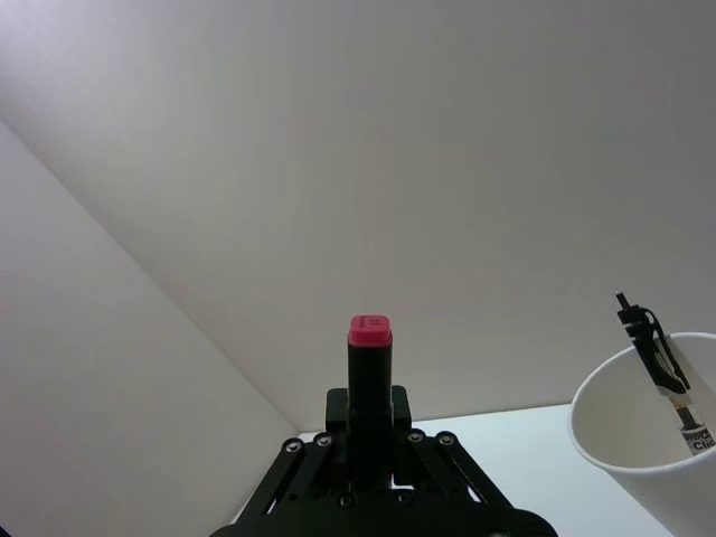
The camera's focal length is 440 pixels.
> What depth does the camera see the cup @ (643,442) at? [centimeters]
24 cm
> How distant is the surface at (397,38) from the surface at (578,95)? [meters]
0.12 m
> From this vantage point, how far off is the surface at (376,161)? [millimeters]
371 mm
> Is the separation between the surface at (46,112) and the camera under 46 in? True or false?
True
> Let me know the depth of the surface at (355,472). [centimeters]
15 cm
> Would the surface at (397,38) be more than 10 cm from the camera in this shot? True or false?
True
